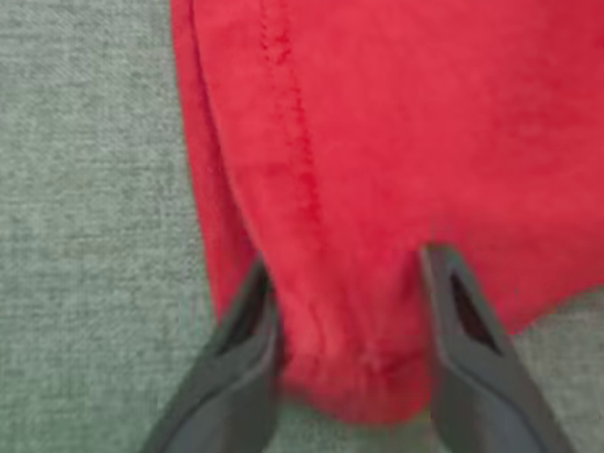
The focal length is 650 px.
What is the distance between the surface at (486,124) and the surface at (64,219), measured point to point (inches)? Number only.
2.8

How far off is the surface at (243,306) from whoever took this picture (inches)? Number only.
3.5

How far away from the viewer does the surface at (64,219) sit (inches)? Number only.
4.0

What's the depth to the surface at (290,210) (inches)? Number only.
4.0

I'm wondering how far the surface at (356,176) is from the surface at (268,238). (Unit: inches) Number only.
0.7

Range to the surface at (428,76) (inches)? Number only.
4.4

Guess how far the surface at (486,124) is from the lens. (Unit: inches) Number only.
4.3

